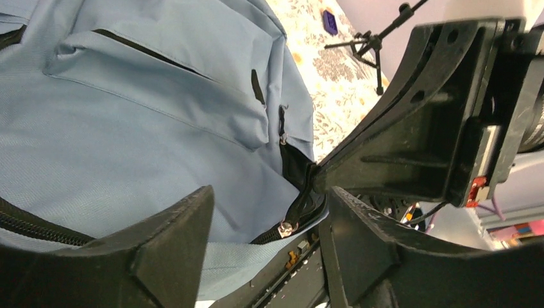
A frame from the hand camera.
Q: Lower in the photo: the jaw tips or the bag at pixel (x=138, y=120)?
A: the jaw tips
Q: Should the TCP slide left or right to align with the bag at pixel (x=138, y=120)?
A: left
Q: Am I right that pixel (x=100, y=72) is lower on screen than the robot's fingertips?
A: no
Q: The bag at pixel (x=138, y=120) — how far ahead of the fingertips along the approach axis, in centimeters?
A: 10.9 cm
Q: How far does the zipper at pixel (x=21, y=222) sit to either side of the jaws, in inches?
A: left: 4.6 in
